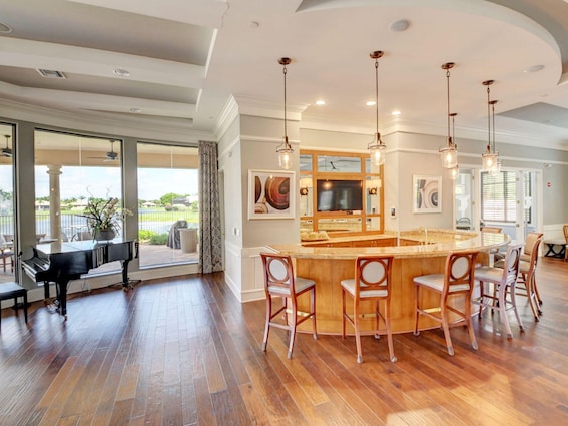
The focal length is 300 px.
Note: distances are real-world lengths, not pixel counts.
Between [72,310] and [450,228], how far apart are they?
23.4 feet

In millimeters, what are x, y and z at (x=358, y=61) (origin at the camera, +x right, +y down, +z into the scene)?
(862, -1755, 3489)

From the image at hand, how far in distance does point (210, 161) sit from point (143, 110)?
1.73 metres

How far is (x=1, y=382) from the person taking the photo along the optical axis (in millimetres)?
2695

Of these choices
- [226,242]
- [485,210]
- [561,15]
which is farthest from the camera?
[485,210]

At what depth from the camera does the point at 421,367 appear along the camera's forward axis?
9.05 ft

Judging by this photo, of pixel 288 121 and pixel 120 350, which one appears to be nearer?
pixel 120 350

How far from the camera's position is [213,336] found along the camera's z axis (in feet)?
11.6

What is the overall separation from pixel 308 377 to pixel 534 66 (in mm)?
4437

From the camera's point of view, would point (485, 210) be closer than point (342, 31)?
No

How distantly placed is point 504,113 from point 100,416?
7748 mm

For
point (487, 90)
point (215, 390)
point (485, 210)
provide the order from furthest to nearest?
1. point (485, 210)
2. point (487, 90)
3. point (215, 390)

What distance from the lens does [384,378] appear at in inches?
103

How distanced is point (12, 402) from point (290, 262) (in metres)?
2.49

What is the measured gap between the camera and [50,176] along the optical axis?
5331 millimetres

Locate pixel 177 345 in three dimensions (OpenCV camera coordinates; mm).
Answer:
(-1157, 1444, 3317)

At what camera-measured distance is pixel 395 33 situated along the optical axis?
2.93 m

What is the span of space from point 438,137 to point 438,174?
2.62 feet

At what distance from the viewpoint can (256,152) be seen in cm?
482

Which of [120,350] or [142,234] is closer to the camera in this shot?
[120,350]

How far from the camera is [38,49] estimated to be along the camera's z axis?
3.30m

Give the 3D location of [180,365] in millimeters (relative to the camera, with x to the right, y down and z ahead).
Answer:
(-982, 1451, 2896)

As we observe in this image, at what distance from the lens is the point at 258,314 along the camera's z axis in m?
4.21
